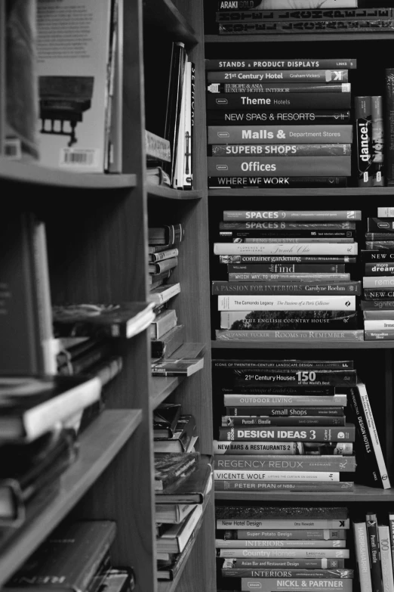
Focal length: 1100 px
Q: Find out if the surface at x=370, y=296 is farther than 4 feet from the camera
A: yes
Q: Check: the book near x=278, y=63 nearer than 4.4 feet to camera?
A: no
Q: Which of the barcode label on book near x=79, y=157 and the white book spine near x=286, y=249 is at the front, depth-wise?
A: The barcode label on book, I think.
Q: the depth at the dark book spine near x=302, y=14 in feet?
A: The camera is 7.2 feet from the dark book spine near x=302, y=14.
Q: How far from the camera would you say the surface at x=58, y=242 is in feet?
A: 5.2 feet from the camera.
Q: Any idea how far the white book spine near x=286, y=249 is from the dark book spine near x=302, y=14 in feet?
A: Around 1.5 feet, point to point.
